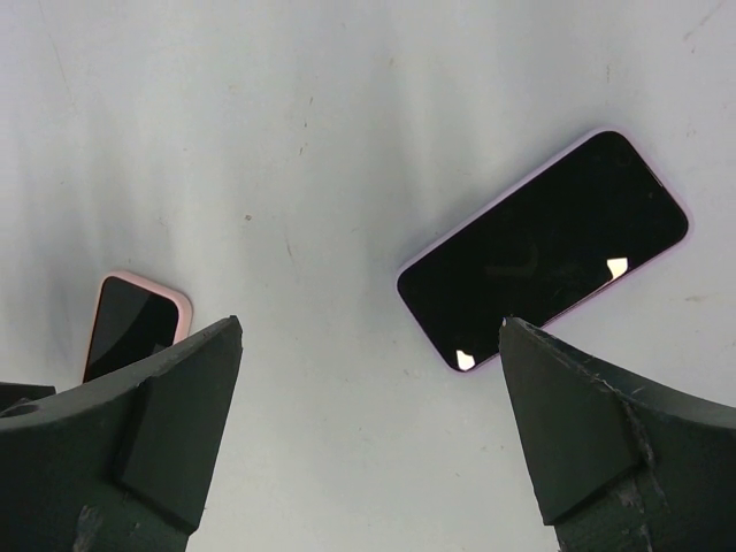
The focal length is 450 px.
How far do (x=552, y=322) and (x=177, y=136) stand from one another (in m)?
0.271

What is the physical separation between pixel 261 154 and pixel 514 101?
15.9cm

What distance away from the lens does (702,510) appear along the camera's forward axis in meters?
0.061

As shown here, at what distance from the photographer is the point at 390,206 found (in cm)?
27.4

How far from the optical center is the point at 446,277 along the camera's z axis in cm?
25.7

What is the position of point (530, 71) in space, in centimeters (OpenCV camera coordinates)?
(8.7, -11.5, 24.7)

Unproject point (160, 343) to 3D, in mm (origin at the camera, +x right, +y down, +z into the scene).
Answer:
(-149, 45, 314)

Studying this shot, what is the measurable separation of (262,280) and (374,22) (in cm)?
17.4

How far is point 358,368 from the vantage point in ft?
0.944

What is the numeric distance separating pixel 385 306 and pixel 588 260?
117 millimetres

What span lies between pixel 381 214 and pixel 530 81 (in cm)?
11.2

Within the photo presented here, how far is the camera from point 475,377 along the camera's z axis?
269 mm

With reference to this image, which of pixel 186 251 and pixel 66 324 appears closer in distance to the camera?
pixel 186 251

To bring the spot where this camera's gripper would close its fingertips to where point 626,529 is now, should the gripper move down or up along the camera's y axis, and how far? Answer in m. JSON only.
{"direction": "down", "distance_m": 0.027}

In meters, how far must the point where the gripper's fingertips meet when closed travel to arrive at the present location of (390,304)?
0.130

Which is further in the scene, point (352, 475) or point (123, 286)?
point (123, 286)

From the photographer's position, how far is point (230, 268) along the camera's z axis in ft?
1.003

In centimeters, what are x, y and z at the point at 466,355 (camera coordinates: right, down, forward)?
(5.3, 4.4, 25.7)

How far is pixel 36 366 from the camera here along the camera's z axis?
359mm

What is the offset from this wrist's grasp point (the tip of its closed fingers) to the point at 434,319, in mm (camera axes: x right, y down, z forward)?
(36, 6, 111)

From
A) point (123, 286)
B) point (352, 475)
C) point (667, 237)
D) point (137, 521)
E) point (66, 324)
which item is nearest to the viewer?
point (137, 521)

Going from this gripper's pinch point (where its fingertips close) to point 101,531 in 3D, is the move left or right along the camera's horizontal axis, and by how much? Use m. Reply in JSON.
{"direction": "left", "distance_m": 0.045}

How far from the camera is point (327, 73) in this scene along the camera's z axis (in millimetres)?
277

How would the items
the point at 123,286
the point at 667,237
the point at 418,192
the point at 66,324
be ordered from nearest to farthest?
the point at 667,237 < the point at 418,192 < the point at 123,286 < the point at 66,324

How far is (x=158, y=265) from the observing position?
1.053ft

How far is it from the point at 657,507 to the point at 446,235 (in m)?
0.197

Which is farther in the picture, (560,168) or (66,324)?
(66,324)
